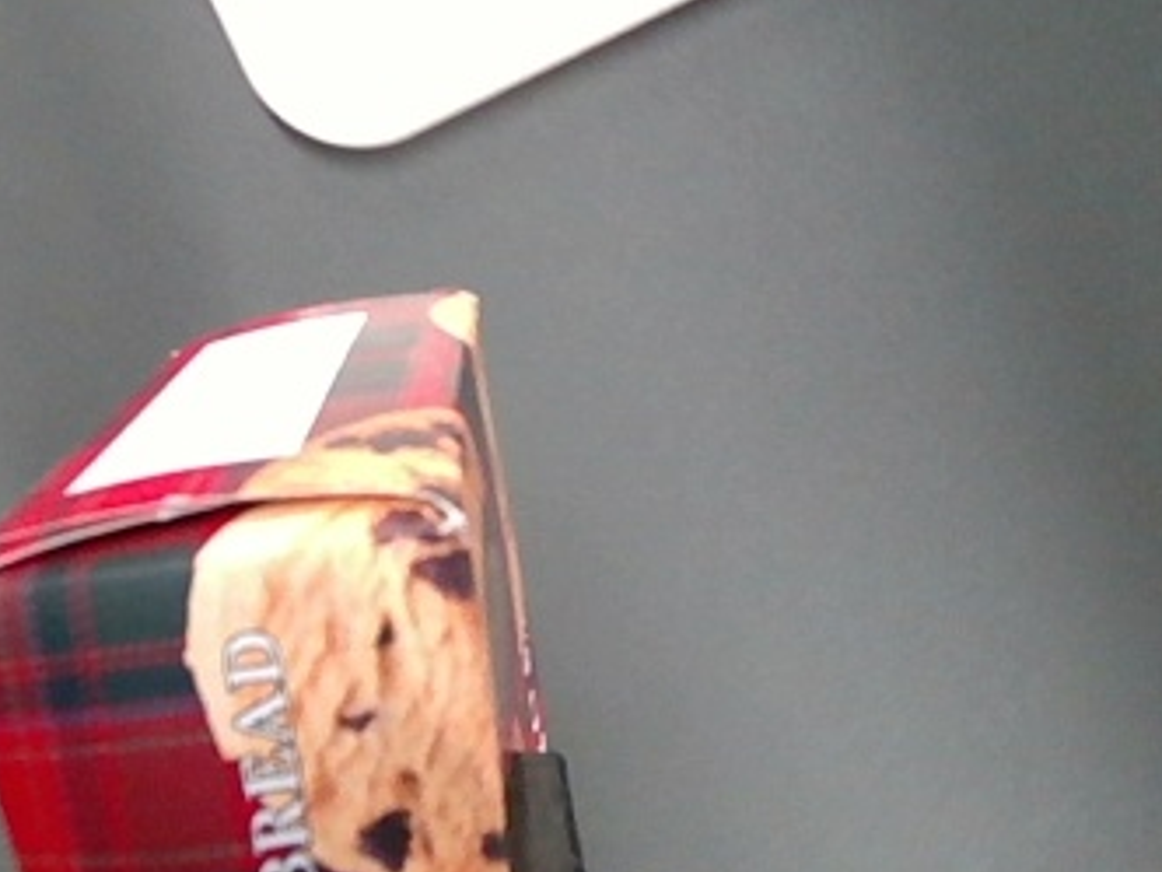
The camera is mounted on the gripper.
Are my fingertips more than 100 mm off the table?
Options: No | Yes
Yes
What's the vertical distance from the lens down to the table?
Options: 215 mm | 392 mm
392 mm
